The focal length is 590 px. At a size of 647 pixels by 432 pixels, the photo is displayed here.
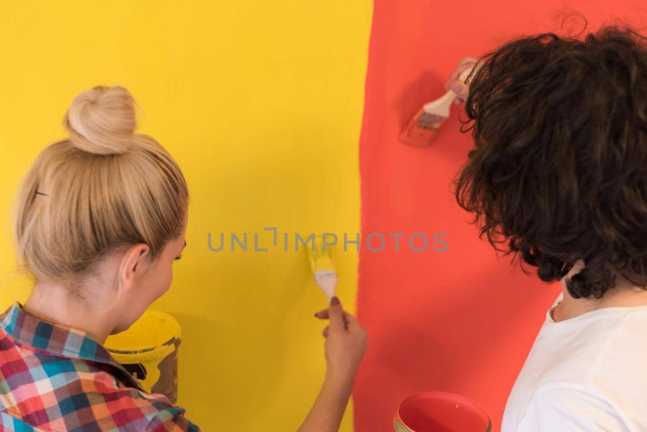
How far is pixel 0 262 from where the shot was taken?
101cm

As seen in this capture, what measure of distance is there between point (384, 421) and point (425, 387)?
113mm

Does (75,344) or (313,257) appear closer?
(75,344)

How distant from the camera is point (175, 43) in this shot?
3.28 ft

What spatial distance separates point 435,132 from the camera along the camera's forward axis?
109cm

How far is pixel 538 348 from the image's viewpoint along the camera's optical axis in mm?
751

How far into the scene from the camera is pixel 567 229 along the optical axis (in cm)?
61

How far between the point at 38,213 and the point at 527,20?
88 centimetres

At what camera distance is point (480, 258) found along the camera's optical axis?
1171 mm

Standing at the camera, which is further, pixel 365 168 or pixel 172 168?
pixel 365 168

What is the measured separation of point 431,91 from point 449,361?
0.55 metres

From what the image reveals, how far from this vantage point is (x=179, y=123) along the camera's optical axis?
3.36 feet

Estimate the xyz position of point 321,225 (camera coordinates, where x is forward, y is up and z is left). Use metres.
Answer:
(1.12, -0.02, 0.00)

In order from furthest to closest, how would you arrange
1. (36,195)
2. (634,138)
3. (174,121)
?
(174,121) > (36,195) > (634,138)

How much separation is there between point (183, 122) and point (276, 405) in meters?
0.59

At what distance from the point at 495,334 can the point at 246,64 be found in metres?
0.72

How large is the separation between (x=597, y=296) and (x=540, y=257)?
0.25 feet

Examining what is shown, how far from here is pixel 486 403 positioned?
1.24m

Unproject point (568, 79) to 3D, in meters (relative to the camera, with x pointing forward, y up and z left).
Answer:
(0.60, 0.14, -0.25)

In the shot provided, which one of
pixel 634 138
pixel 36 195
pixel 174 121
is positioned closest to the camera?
pixel 634 138

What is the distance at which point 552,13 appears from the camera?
1091 millimetres

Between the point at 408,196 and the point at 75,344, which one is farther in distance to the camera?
the point at 408,196

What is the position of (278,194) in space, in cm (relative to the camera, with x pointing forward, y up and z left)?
(108, 4, 8)
